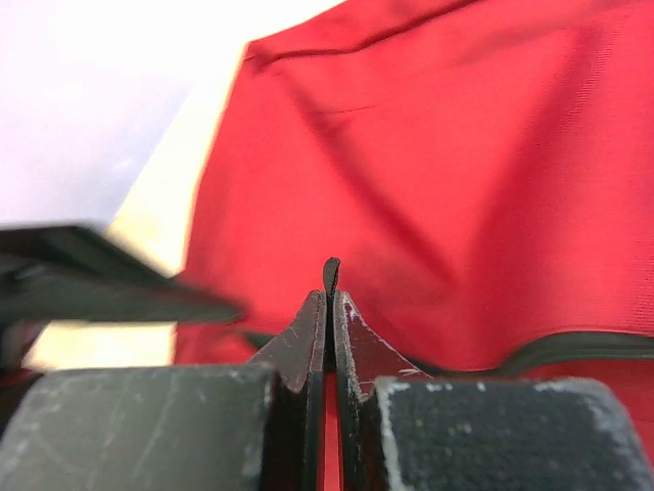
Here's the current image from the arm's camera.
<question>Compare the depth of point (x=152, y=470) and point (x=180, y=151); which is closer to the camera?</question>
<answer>Point (x=152, y=470)</answer>
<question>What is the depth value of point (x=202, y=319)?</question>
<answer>Approximately 16.3cm</answer>
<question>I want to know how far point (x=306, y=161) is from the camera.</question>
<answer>Approximately 23.9cm</answer>
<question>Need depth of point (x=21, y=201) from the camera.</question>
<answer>Approximately 36.3cm</answer>
